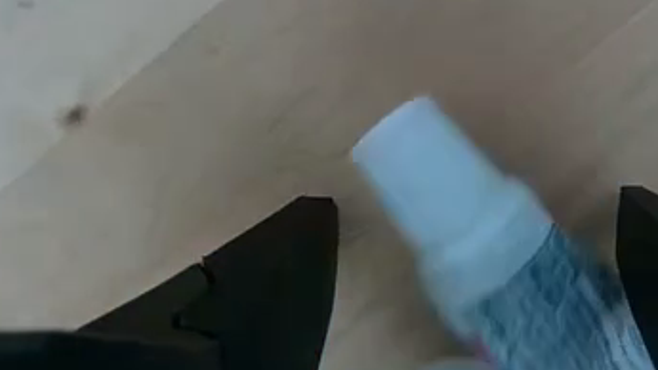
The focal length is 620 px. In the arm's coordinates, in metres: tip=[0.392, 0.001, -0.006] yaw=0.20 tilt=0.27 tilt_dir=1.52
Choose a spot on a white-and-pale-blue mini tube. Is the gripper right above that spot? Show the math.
White-and-pale-blue mini tube: pixel (470, 235)
Where the gripper would land: (476, 208)
Offset right in the image ≈ -0.003 m
Offset up in the image ≈ -0.003 m
Image right, in the arm's axes = (cos(yaw), sin(yaw)) = (cos(0.20), sin(0.20)) = (0.980, 0.199)
Image up, in the arm's axes = (-sin(yaw), cos(yaw)) = (-0.199, 0.980)
Move = offset right × image right + offset up × image up = -0.003 × (0.980, 0.199) + (-0.003) × (-0.199, 0.980) = (-0.002, -0.004) m
Target = tip + move = (0.392, 0.001) + (-0.002, -0.004) = (0.390, -0.003) m
Distance to move = √((-0.002)² + (-0.004)²) = 0.004 m
Lined up (within 0.02 m)? 0.004 < 0.02, so yes
